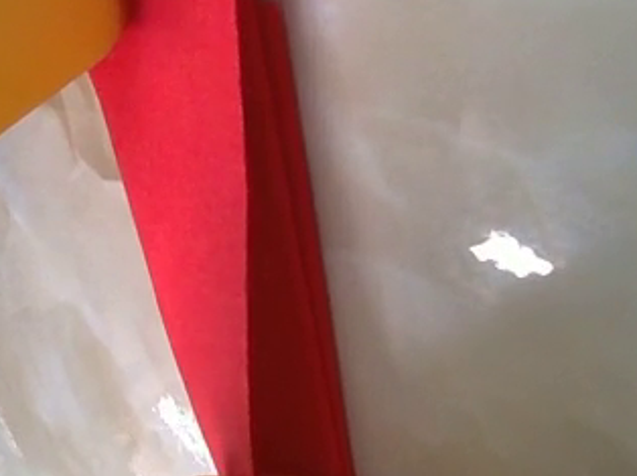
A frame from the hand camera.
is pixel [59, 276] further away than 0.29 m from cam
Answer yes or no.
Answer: No.
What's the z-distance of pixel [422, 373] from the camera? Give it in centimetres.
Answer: 8 cm.
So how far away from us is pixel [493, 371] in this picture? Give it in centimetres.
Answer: 7 cm.
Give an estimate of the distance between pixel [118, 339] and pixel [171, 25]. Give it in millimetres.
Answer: 56 mm.
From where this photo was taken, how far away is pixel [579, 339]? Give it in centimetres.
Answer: 6 cm.
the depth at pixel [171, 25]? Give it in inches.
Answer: 3 in.
